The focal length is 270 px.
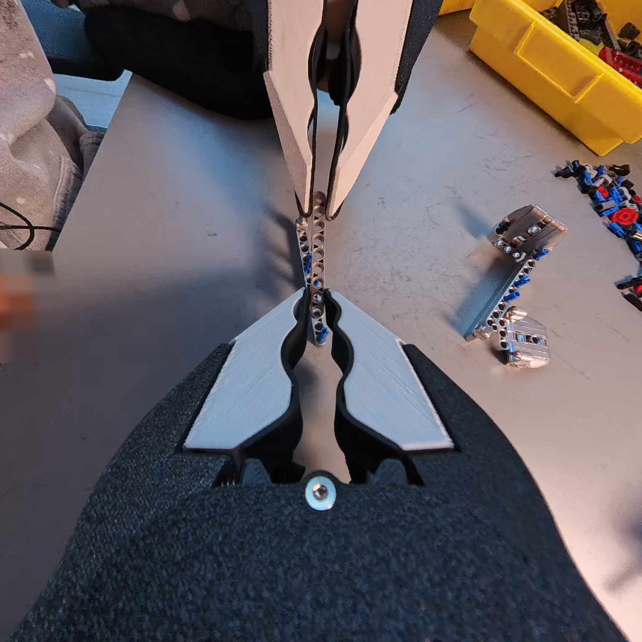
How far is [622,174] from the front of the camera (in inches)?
10.52

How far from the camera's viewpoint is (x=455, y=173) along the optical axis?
239 millimetres

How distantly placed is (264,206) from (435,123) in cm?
19.1

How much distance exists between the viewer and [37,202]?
0.16 meters

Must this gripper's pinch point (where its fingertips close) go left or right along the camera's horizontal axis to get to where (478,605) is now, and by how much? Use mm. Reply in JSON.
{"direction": "right", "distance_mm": 23}

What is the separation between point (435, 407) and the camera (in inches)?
2.90

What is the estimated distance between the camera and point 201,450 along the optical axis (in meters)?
0.06

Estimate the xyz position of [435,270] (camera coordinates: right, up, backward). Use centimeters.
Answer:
(8.6, 3.8, -20.3)

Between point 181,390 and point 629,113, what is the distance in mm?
396

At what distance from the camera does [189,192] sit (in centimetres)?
19.4

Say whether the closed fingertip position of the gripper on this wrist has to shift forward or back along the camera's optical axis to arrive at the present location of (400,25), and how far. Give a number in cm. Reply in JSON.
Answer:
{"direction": "back", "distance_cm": 3.0}

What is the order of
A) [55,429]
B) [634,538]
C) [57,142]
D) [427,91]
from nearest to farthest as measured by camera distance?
1. [55,429]
2. [634,538]
3. [57,142]
4. [427,91]

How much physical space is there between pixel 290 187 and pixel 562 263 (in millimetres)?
231

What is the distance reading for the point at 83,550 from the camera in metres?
0.05

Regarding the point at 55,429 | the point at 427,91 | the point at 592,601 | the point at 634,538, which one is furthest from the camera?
the point at 427,91

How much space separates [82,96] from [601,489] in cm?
147.0

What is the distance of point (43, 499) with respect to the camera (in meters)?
0.13

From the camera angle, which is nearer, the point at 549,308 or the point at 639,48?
the point at 549,308

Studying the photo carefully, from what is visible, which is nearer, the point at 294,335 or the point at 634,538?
the point at 294,335

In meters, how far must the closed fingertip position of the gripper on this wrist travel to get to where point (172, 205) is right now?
0.13

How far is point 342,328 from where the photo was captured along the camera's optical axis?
0.344 ft

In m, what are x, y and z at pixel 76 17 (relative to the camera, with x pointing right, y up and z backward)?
(-0.254, 0.316, -0.280)

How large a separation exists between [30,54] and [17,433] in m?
0.23

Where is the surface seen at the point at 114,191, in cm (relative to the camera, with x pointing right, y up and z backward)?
(-14.2, 9.0, -18.6)

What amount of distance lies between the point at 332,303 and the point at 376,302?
7.2cm

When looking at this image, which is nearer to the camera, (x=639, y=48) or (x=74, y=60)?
(x=74, y=60)

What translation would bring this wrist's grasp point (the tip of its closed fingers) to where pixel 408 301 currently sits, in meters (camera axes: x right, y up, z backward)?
(0.062, 0.000, -0.038)
